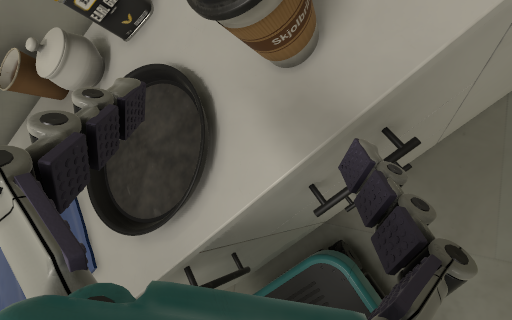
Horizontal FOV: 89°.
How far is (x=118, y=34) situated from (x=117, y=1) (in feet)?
0.170

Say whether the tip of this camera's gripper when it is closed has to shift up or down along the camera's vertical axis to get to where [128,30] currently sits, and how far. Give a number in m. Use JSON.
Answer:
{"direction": "up", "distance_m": 0.180}

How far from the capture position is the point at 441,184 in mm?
904

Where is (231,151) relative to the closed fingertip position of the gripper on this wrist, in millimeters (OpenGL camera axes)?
(-25, -8, -143)

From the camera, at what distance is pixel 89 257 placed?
376 millimetres

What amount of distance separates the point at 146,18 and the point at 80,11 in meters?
0.084

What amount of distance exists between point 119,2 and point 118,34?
51 mm

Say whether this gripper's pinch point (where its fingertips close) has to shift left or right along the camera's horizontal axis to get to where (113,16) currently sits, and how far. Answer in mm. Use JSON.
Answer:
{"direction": "left", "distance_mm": 201}

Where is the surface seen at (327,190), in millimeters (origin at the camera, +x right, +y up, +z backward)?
(137, -58, -503)

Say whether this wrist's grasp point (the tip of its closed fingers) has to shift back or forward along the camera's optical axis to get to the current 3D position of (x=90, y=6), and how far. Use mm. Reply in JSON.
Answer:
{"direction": "forward", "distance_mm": 204}

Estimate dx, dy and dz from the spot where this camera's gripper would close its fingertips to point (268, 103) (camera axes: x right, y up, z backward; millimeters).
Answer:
(16, 42, -130)

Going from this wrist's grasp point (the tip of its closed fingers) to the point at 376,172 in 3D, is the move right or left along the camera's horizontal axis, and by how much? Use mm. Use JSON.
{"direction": "right", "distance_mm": 60}

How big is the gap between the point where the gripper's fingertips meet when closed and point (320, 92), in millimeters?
131

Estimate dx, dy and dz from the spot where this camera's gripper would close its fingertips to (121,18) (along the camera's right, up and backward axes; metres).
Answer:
(-0.193, 0.188, -0.234)

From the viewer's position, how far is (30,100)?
534mm

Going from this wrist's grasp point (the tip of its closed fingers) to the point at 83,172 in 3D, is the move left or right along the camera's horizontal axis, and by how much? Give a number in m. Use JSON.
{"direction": "left", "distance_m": 0.059}

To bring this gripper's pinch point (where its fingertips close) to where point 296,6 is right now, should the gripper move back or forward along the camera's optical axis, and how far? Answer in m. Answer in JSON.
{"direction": "forward", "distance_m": 0.047}

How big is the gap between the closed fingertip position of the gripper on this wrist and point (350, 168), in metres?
0.060

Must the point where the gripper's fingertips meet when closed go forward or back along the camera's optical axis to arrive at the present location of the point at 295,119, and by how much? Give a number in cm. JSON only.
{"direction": "forward", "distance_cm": 11.2}

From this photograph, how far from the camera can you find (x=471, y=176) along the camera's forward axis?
0.868 meters
